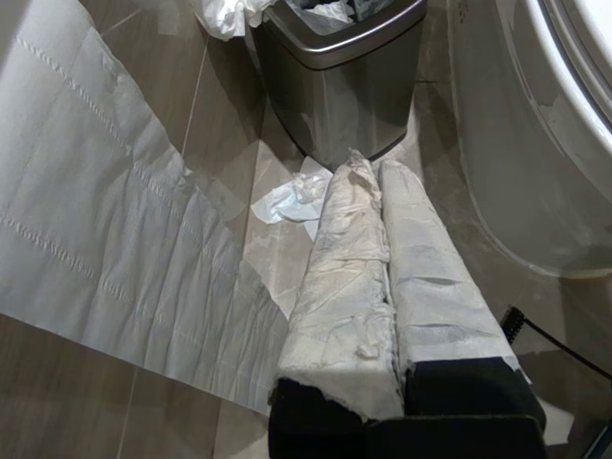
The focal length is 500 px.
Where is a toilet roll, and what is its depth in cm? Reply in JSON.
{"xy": [18, 204], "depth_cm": 14.9}
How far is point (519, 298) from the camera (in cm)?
68.9
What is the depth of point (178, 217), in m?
0.251
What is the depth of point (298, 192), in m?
0.766
